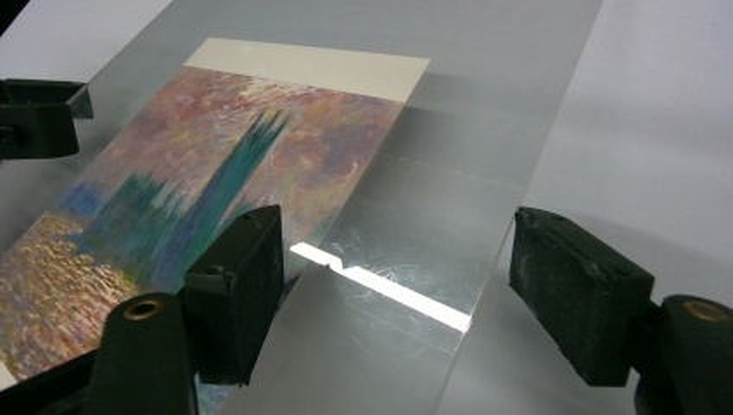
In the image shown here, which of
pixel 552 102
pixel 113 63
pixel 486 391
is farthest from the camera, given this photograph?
pixel 113 63

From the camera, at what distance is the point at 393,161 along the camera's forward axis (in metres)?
0.158

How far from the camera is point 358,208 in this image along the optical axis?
15.4 centimetres

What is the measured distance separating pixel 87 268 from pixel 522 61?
18.3 cm

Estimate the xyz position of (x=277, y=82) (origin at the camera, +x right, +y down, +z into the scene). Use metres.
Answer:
(-0.037, -0.053, 0.158)

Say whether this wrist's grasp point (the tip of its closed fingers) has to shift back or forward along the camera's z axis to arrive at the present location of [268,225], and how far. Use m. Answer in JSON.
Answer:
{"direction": "back", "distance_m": 0.026}

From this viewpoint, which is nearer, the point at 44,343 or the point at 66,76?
the point at 44,343

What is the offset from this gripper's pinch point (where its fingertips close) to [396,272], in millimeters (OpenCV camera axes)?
(3, 18, 27)

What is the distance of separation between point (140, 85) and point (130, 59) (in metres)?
0.038

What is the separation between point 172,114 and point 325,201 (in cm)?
10.1

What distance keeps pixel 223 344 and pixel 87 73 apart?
12.75 inches

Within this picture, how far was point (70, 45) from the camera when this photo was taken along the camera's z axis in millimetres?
323

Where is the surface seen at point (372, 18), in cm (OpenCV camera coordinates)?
(0.4, -9.8, 19.5)

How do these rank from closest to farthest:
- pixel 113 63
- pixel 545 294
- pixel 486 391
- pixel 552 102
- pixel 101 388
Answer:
pixel 101 388 → pixel 545 294 → pixel 486 391 → pixel 552 102 → pixel 113 63

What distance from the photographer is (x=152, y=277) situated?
12.1cm

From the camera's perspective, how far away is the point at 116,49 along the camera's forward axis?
0.289 metres

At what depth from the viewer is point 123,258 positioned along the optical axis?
0.428ft

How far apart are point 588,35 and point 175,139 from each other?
0.172 meters

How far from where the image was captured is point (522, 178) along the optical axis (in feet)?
0.443

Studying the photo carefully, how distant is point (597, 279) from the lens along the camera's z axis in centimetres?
6.7

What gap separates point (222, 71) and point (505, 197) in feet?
0.456

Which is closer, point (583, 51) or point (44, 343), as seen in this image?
point (44, 343)

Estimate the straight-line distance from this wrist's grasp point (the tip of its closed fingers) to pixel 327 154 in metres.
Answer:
0.035

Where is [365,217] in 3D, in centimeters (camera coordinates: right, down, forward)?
(0.0, 0.4, 15.2)

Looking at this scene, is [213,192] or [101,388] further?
[213,192]

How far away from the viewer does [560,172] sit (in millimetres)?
131

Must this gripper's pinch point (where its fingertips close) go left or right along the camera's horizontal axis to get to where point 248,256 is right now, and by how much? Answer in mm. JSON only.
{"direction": "left", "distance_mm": 32}
